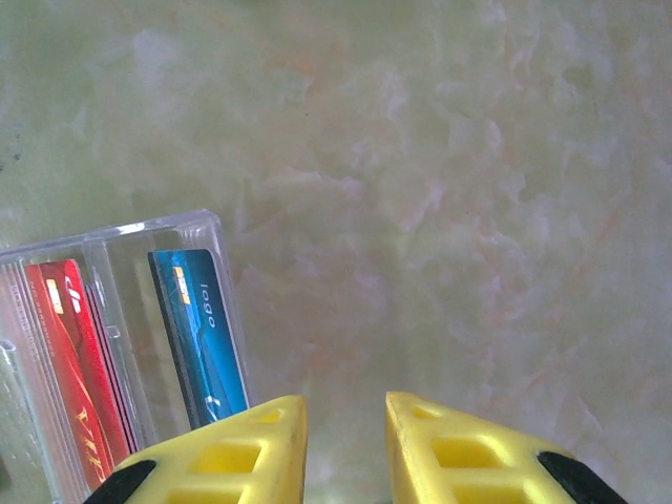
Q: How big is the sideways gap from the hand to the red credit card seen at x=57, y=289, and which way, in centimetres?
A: 8.5 cm left.
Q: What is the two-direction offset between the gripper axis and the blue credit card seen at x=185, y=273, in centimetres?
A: 4.4 cm left / 2.0 cm up.
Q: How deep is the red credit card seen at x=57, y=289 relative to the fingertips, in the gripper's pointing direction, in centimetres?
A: Approx. 3.5 cm.
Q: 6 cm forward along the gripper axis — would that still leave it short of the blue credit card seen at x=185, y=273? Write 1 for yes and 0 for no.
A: 0
